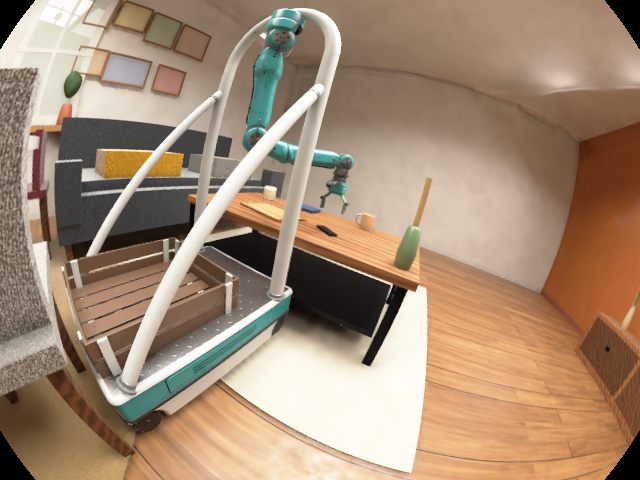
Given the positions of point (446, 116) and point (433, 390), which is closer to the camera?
point (433, 390)

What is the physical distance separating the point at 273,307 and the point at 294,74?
4890mm

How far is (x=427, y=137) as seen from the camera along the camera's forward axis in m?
3.157

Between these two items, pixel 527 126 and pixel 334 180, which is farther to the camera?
pixel 527 126

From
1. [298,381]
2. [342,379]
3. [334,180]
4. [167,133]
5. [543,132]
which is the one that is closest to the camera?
[298,381]

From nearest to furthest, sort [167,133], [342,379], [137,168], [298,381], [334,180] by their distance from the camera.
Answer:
[298,381]
[342,379]
[334,180]
[137,168]
[167,133]

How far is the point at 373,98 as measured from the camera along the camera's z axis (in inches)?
133.02

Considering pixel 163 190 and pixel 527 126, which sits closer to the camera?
pixel 163 190

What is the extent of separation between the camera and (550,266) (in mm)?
2484

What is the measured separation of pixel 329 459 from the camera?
17.55 inches

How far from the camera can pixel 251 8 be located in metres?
1.814

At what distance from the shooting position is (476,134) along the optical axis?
278.0 centimetres

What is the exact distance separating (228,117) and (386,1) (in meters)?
2.833

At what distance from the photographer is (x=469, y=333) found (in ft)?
4.134

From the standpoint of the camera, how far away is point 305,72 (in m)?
3.772

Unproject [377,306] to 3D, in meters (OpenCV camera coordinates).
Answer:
(0.303, 0.350, 1.119)

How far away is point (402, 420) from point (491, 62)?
379.2 centimetres

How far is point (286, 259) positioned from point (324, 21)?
923mm

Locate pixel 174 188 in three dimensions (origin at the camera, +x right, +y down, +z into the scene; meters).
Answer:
(-1.051, -0.372, 1.356)

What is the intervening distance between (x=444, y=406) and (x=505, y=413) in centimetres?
39.1

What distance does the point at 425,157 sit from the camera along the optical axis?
3244 millimetres

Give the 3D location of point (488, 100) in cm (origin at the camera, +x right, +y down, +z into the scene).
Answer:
(286.6, -237.3, 252.3)

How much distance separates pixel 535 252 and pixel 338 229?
154.77 inches
